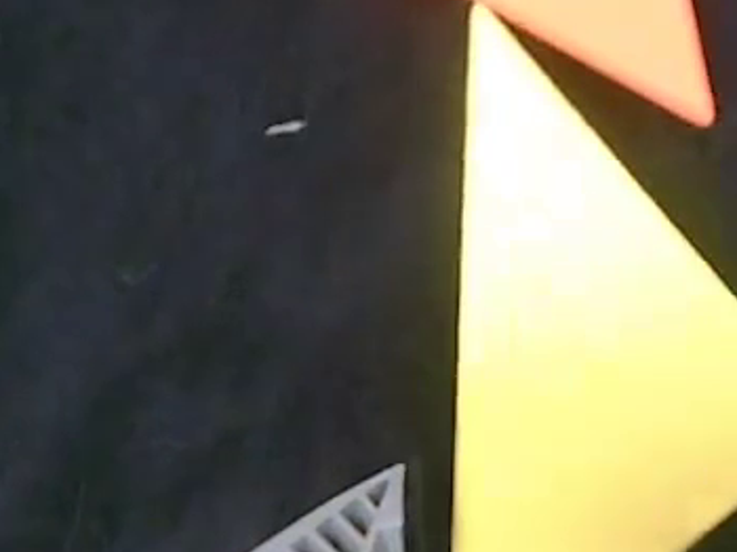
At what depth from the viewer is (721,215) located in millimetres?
117

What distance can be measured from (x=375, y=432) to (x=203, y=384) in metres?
0.02

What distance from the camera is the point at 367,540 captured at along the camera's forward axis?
0.11 m

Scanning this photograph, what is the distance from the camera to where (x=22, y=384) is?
0.13 meters

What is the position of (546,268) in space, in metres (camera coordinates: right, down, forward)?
(0.022, -0.001, 0.118)

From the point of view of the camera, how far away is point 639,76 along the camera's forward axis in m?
0.11

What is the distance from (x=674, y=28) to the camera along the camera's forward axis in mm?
111

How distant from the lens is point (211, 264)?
12.3 cm

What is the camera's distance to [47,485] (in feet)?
0.43

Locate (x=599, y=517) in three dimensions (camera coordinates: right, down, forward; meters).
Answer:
(0.031, 0.032, 0.124)

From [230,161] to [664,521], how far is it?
7.3 cm

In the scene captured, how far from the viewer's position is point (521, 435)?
0.402 feet

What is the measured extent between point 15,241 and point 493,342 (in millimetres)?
61

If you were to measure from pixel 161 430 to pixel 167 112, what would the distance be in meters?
0.04

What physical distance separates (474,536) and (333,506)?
2.4cm

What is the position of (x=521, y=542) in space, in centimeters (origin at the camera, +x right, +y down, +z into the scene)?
(2.0, 3.6, 12.6)

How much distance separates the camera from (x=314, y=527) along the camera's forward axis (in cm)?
11.0
